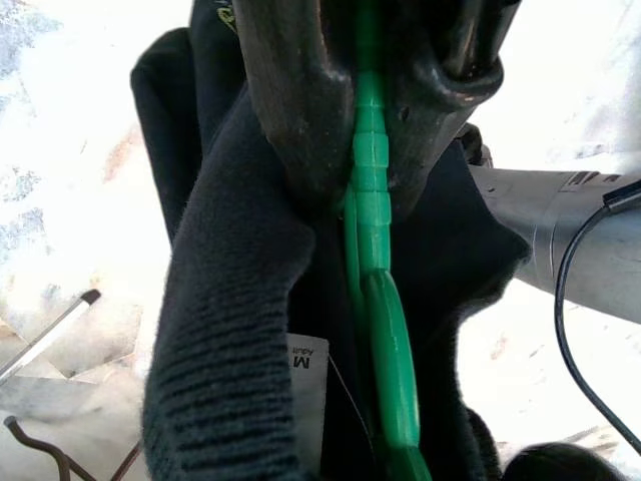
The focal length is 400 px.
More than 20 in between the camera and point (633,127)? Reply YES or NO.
YES.
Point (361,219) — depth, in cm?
About 6.5 cm.
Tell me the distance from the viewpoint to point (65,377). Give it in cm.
About 105.7 cm.
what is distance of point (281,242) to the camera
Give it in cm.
About 6.6 cm.
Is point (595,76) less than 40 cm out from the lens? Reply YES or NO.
NO.
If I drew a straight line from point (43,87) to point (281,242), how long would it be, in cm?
About 84.2 cm.
